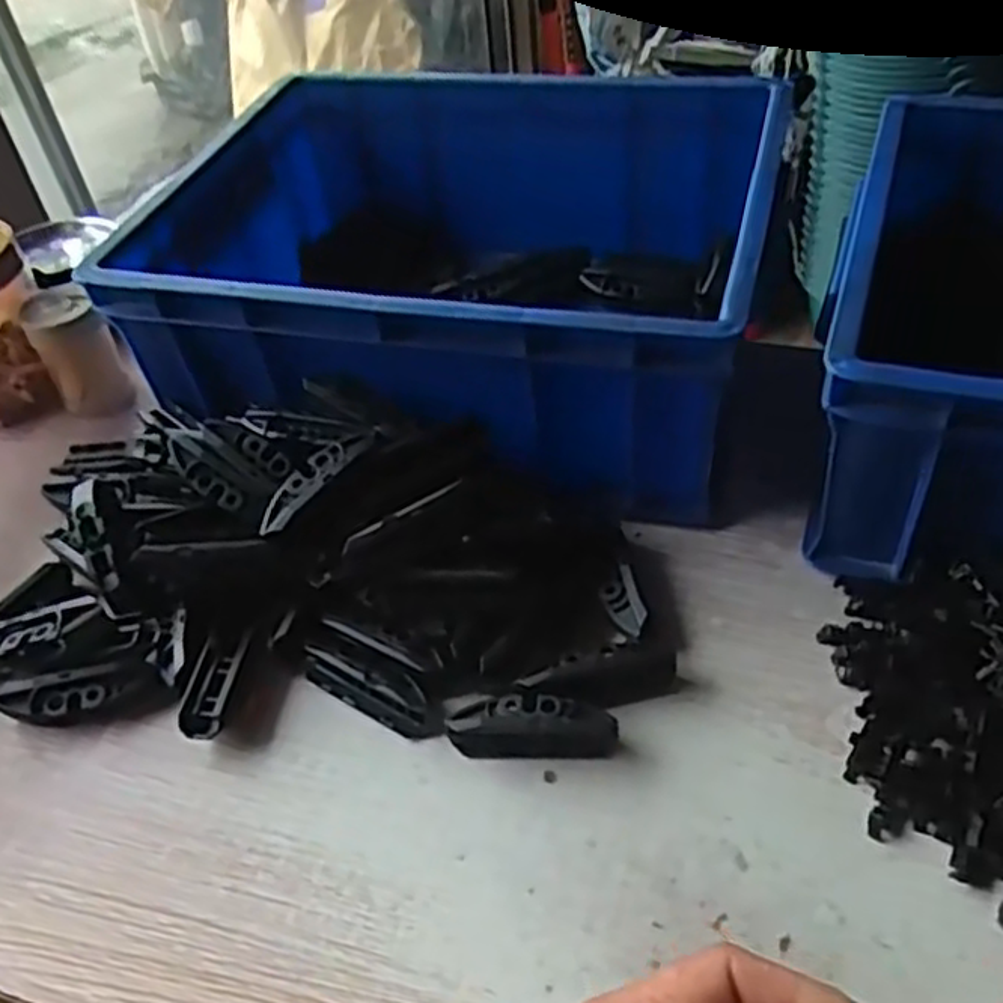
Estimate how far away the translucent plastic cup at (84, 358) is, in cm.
59.4
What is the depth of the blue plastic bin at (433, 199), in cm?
56.0
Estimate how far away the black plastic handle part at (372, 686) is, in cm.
42.7
